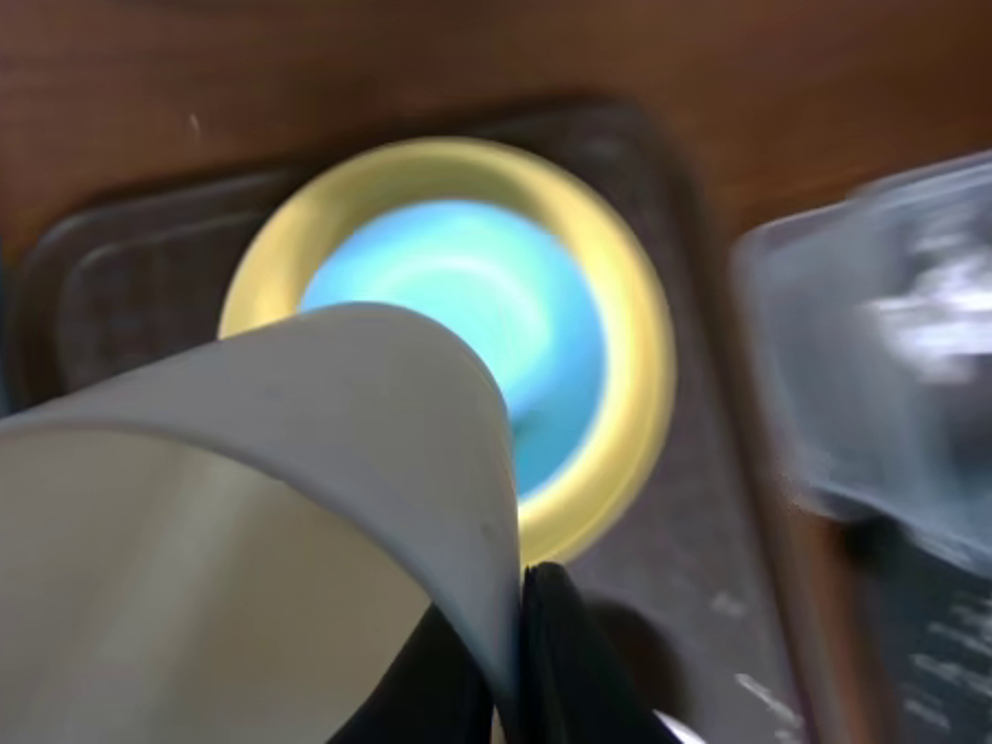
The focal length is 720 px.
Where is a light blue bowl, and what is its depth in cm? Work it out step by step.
Location: (453, 260)
Endpoints: (368, 224), (593, 413)
Size in pixels = sqrt((593 - 368)**2 + (413 - 224)**2) = 294 px
Real size ~ 12.4 cm
Distance = focal length * real size / size in pixels = 720 * 12.4 / 294 = 30.4 cm
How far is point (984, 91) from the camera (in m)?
0.35
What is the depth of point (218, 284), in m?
0.30
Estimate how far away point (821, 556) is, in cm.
33.1
